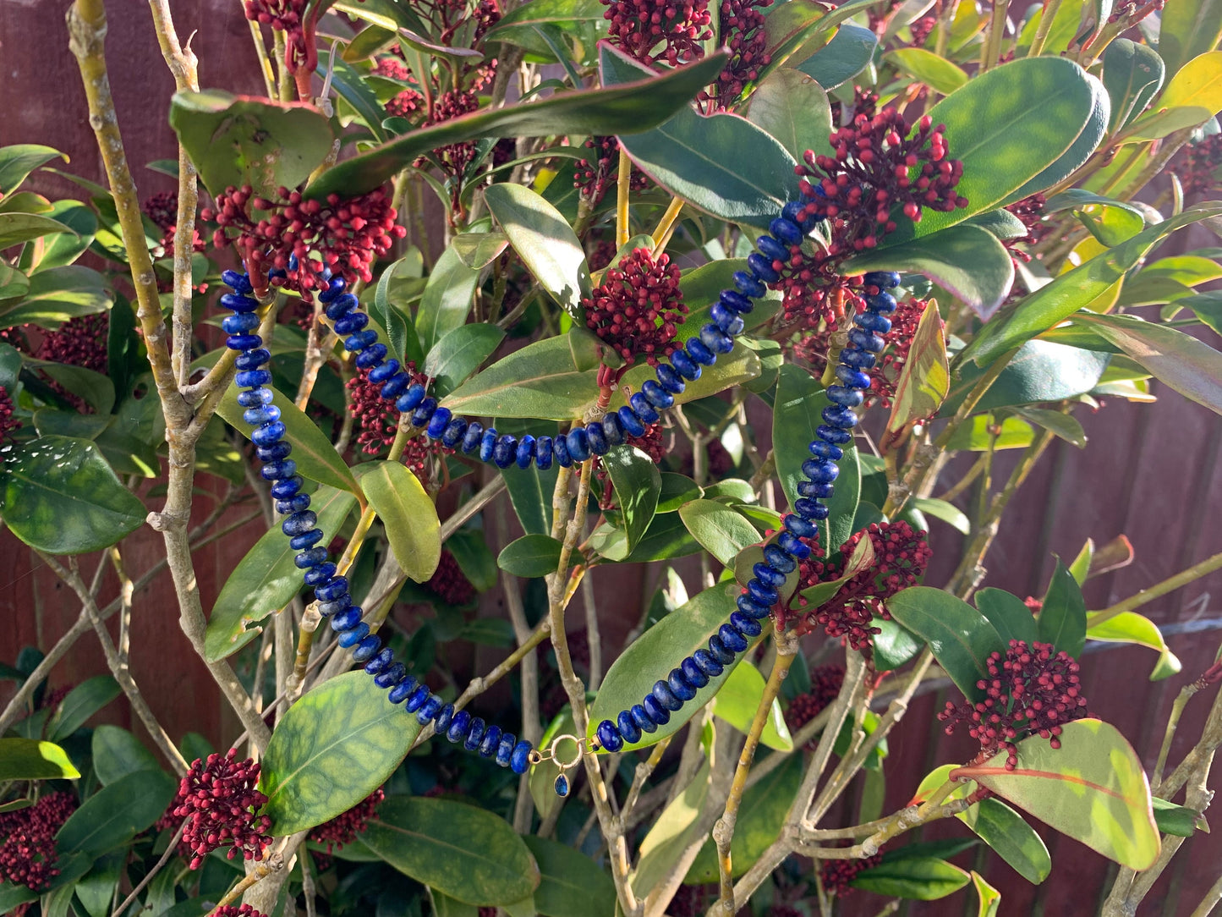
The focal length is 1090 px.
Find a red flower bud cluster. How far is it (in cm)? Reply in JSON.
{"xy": [307, 233], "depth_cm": 24.0}
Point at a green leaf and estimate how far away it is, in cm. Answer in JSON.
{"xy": [529, 123], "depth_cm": 21.2}
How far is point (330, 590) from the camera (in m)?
0.311
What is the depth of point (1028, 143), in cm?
24.3
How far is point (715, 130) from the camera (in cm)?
25.3
